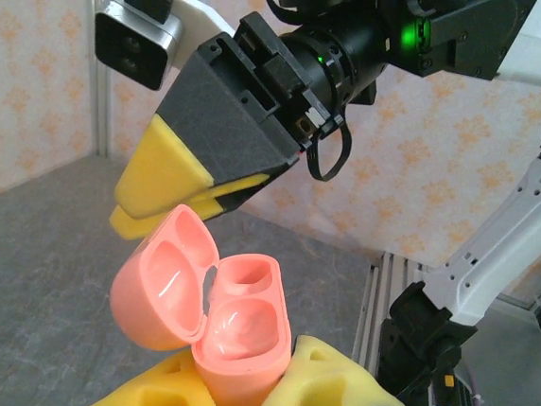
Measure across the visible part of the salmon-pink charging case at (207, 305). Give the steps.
Real size ~ 4.1 cm
Endpoints: (147, 238), (276, 381)
Apparent size = sqrt((276 - 147)**2 + (381 - 238)**2) = 193 px
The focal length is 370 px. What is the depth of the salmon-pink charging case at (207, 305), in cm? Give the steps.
Distance from the camera = focal length * real size / apparent size = 370 * 4.1 / 193 = 7.9 cm
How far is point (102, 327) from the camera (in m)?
0.51
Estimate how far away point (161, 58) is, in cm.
19.7
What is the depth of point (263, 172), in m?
0.15
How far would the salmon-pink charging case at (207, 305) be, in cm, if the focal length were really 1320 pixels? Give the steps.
Distance from the camera = focal length * real size / apparent size = 1320 * 4.1 / 193 = 28.0 cm
